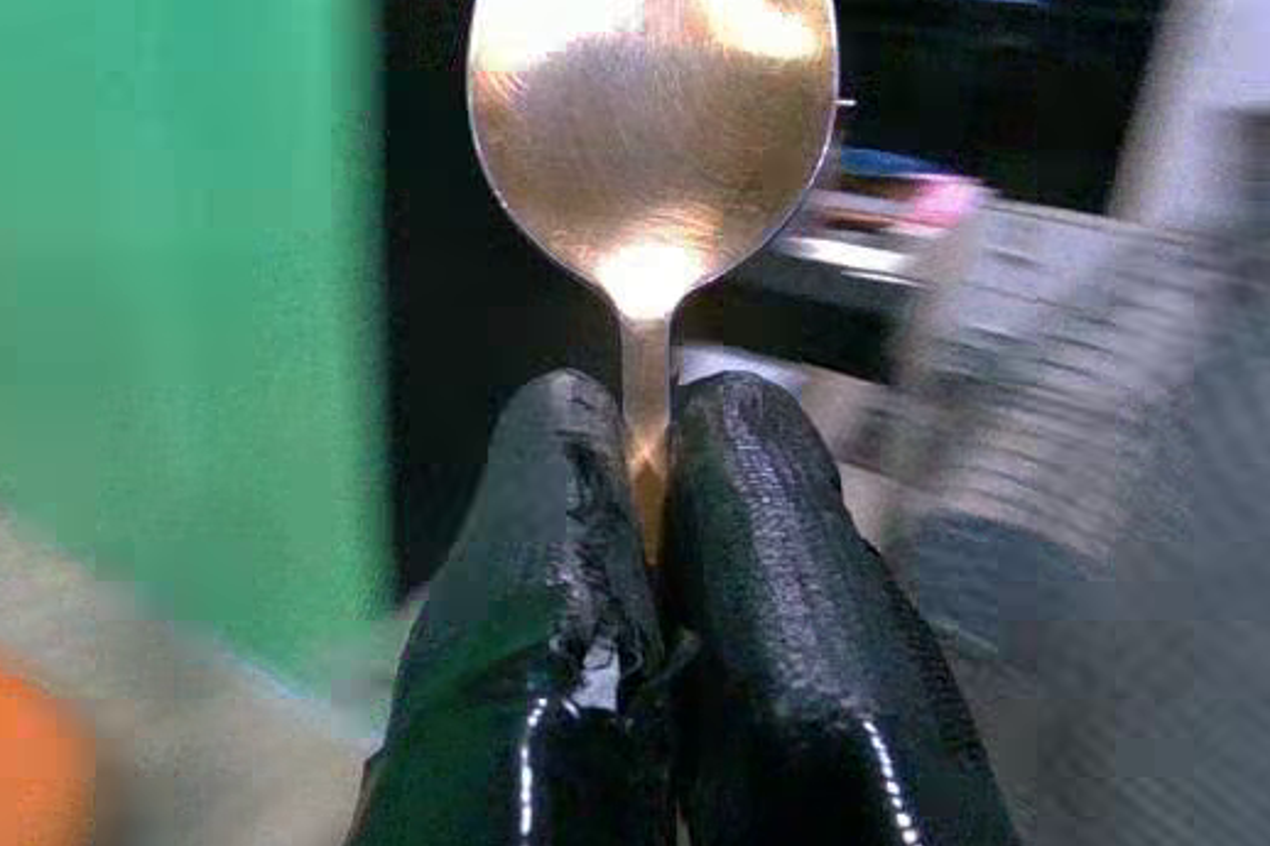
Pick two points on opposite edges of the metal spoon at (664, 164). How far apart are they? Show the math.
Physical size ≈ 4.1 cm
Edges: (470, 83), (787, 215)
Apparent size = √((787 − 470)² + (215 − 83)²) = 343 px
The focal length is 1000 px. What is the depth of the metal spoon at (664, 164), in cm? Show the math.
Distance = focal length × physical size / apparent size = 1000 × 4.1 / 343 = 12.0 cm
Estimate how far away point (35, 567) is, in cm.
35.3
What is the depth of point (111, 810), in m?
0.27
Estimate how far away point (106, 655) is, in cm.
31.8
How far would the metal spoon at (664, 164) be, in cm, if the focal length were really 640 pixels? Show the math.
Distance = focal length × physical size / apparent size = 640 × 4.1 / 343 = 7.7 cm
